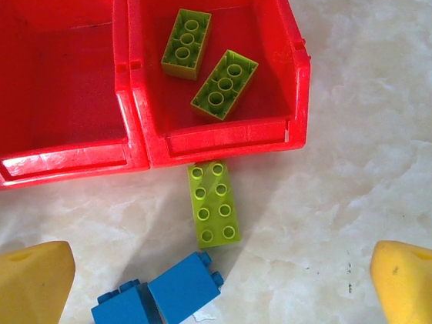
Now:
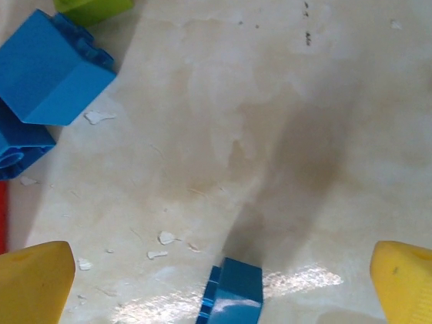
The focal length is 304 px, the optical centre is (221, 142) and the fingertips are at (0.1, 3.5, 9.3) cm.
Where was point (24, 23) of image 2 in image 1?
[185, 258]
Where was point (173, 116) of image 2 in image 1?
out of view
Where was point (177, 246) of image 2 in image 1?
out of view
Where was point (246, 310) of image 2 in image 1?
out of view
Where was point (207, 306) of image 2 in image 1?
out of view
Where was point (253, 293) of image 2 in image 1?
out of view
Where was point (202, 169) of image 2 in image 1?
out of view
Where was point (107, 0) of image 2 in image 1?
[230, 244]
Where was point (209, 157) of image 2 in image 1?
out of view
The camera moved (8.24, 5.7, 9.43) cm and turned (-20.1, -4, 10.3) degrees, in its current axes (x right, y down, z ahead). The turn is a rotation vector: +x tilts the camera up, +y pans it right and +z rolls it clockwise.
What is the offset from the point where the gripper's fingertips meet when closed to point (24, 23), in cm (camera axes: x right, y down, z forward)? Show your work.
Match in image 1: (185, 258)
Lens distortion: small
Corrected for the turn = (185, 258) rotated by (20.1, 4, -10.3) degrees = (219, 149)
Disparity in x = 219 - 24 = 195 px
Pixels from centre = 219 - 221 = -2 px
Depth = (focal length * move right - pixels from centre * move ahead) / disparity = (304 * 8.24 - (-2) * 9.43) / 195 = (2504.96 - (-18.86)) / 195 = 2523.82 / 195 = 12.9 cm
Right of the camera = (x - centre x) * depth / focal length = (24 - 221) * 12.9 / 304 = -8.4 cm
Down from the camera = (y - centre y) * depth / focal length = (23 - 142) * 12.9 / 304 = -5.0 cm
From the fingertips = (right, down, depth) - fingertips = (-8.4, -5.0, 12.9) - (0.1, 3.5, 9.3) = (-8.5, -8.5, 3.6) cm
If I closed now, would that point be between the fingertips? no
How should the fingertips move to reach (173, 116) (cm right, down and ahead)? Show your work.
Match in image 1: out of view, so can't triangulate
Depth by eye ~ 15.3 cm
Right of the camera = (x - centre x) * depth / focal length = (173 - 221) * 15.3 / 304 = -2.4 cm
Down from the camera = (y - centre y) * depth / focal length = (116 - 142) * 15.3 / 304 = -1.3 cm
From the fingertips = (right, down, depth) - fingertips = (-2.4, -1.3, 15.3) - (0.1, 3.5, 9.3) = (-2.5, -4.8, 6.0) cm
If I closed now, would that point be between the fingertips? no
